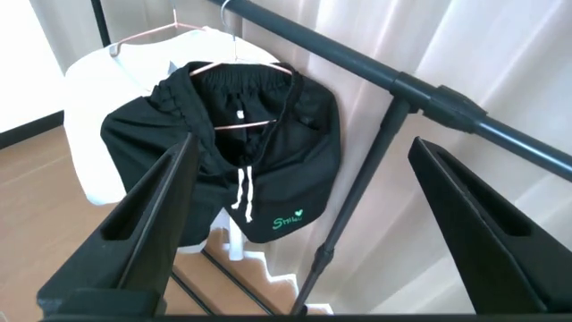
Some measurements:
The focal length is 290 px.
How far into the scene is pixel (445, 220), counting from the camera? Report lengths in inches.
5.0 inches
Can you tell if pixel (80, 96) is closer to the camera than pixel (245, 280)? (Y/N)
Y
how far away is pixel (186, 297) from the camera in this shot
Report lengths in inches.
46.6 inches
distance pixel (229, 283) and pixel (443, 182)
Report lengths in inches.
50.3 inches
